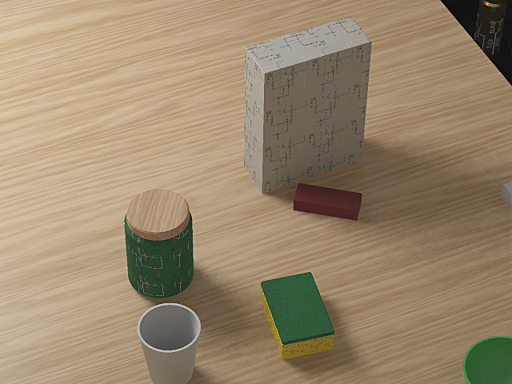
- the sponge near column 297, row 315 z-depth: 191 cm
- the box near column 306, row 103 z-depth: 202 cm
- the jar near column 159, row 243 z-depth: 189 cm
